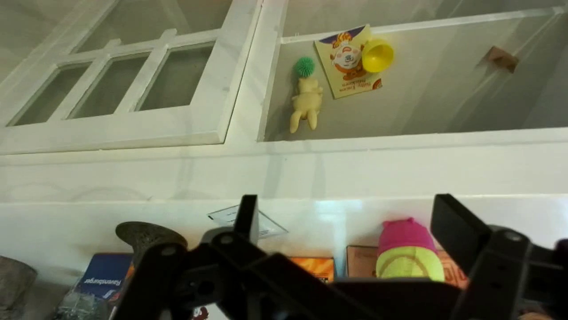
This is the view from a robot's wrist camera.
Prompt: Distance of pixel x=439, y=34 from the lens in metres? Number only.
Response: 0.584

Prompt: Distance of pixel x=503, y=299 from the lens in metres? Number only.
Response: 0.079

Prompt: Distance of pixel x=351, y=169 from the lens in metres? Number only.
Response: 0.343

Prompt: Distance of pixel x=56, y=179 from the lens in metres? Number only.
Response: 0.424

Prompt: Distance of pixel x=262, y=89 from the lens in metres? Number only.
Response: 0.496

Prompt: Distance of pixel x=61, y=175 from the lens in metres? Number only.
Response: 0.426

